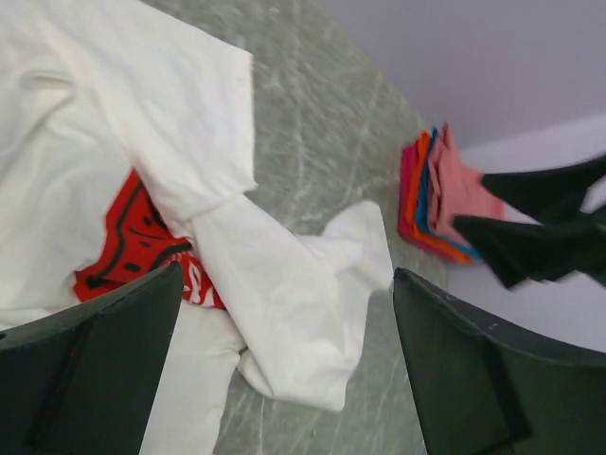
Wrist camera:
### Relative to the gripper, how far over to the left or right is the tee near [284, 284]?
Just about 0.6 inches left.

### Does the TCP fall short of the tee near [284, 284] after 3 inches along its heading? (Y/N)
Y

